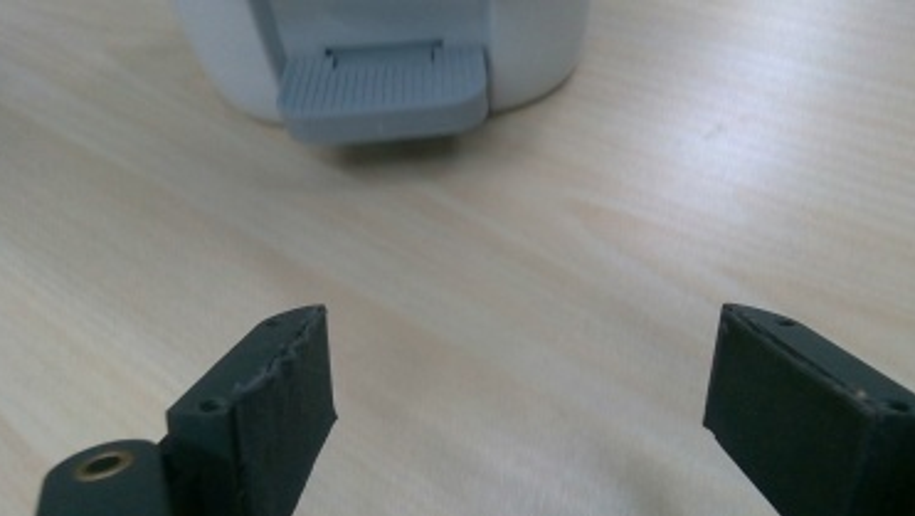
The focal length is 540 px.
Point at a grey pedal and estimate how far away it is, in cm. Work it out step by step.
Position in the image: (385, 92)
Edge pixels: (279, 101), (488, 85)
Size in the image = sqrt((488 - 279)^2 + (101 - 85)^2) = 210 px
Real size: about 6.7 cm
Depth = focal length * real size / size in the image = 540 * 6.7 / 210 = 17.2 cm
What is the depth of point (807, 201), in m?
0.17
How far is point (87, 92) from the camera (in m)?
0.24
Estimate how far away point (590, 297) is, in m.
0.16
